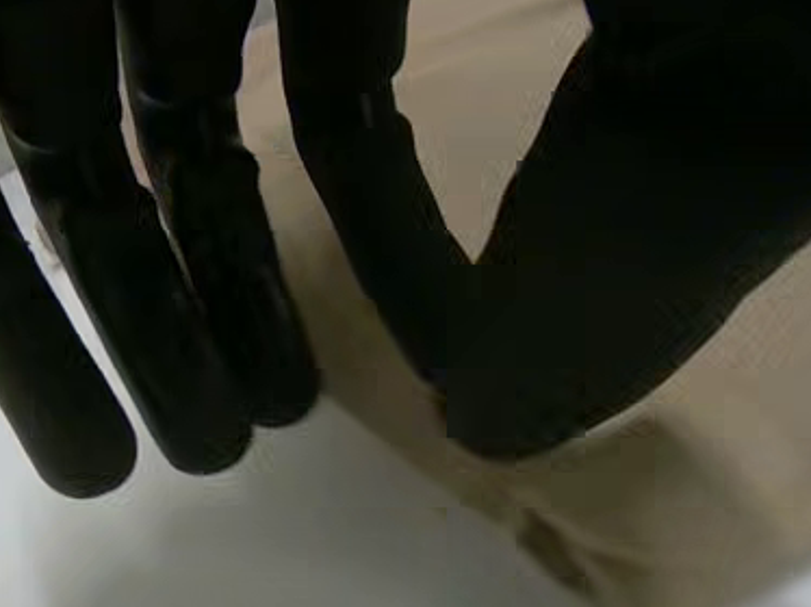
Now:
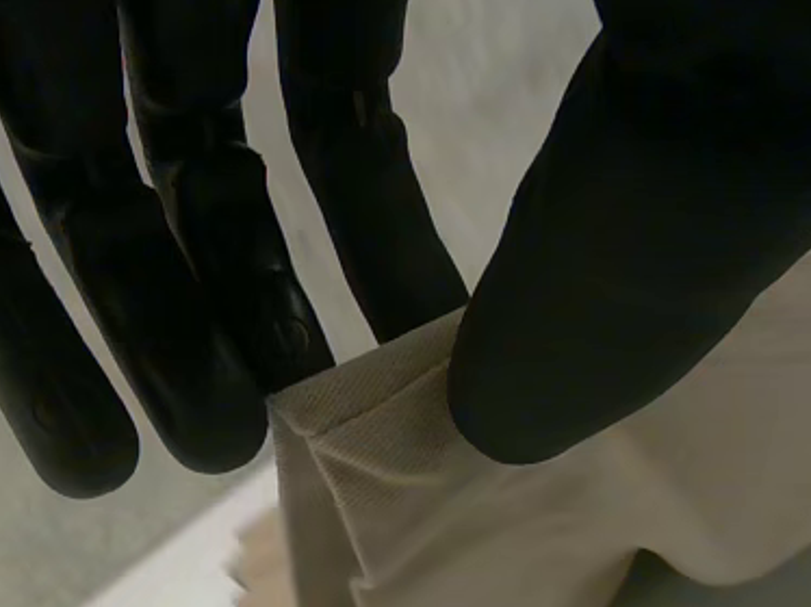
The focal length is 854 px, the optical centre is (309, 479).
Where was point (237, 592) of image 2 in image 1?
hidden
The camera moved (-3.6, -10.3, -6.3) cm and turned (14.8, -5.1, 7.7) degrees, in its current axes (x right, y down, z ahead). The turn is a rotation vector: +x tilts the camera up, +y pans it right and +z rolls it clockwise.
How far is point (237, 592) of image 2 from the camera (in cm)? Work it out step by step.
Match in image 1: hidden, so can't triangulate
Depth by eye ~ 61.2 cm
